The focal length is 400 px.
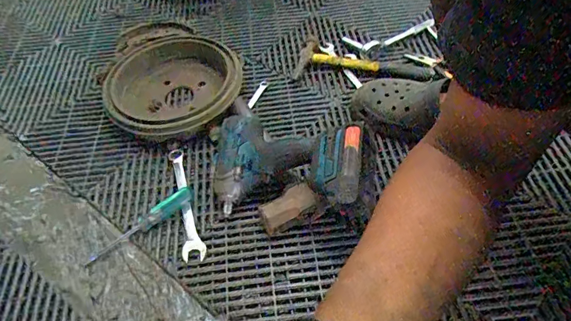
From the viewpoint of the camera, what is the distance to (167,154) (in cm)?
65.8

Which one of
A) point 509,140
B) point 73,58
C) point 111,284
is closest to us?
point 509,140

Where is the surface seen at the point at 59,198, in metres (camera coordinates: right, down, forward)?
(-0.361, 0.061, 0.640)

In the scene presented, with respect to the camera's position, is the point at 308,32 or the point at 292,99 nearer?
the point at 292,99

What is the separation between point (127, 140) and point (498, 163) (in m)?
0.555

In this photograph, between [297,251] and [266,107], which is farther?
[266,107]

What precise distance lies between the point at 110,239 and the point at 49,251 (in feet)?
0.299

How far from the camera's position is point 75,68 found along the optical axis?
0.805 metres

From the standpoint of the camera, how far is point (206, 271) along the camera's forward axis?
548mm

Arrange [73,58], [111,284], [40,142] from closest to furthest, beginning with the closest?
[111,284], [40,142], [73,58]

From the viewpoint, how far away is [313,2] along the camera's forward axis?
2.944ft

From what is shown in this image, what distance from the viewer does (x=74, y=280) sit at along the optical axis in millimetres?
566

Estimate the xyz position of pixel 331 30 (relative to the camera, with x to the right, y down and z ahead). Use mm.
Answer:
(96, -269, 829)

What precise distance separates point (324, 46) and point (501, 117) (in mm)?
392

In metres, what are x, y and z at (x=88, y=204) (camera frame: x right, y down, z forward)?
(-0.310, 0.070, 0.632)

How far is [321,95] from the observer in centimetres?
73.6

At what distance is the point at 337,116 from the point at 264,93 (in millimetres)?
144

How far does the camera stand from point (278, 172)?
1.916ft

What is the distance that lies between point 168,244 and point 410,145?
0.395 meters

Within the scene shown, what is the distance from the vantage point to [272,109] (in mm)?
713

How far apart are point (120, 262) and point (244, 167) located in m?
0.227

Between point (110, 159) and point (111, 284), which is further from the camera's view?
point (110, 159)

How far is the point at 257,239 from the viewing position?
22.44 inches
